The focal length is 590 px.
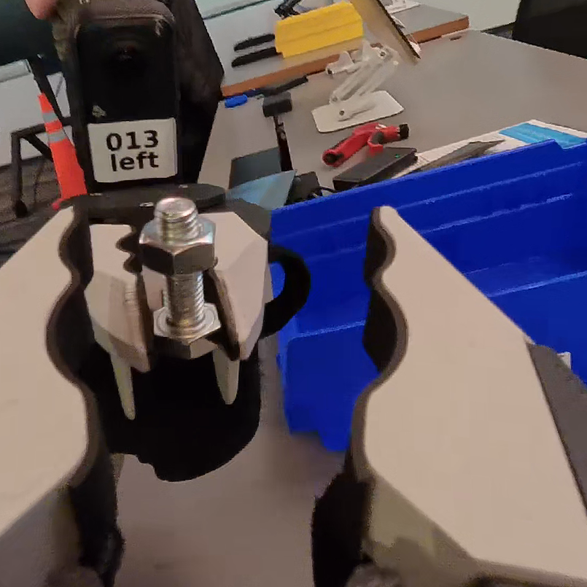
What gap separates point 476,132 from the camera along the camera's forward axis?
943 mm

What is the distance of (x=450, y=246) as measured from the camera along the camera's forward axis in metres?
0.543

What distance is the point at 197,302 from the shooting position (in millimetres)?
141

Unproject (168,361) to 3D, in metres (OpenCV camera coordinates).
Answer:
(-0.051, 0.025, 0.227)

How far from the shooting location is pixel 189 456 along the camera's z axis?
9.60 inches

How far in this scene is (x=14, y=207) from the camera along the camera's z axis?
362.0cm

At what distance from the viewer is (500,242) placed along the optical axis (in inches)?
21.40

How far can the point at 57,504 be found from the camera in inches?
2.61

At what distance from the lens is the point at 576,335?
35.9 centimetres

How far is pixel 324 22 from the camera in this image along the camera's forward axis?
1.875 meters
